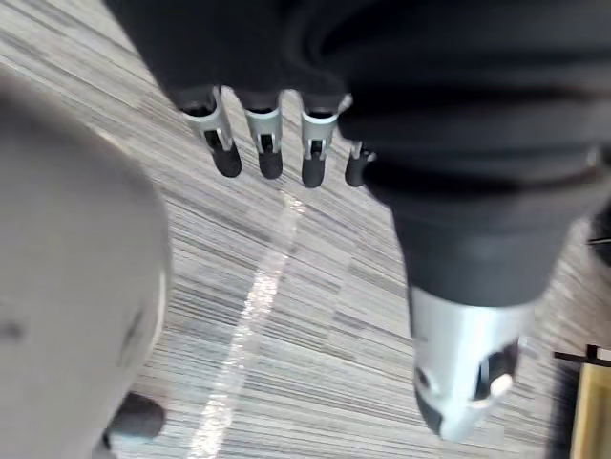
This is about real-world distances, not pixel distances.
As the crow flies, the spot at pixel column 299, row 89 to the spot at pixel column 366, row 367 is 28 in.
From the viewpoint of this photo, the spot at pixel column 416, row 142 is 3 in away.
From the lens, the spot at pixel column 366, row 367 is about 28 in away.
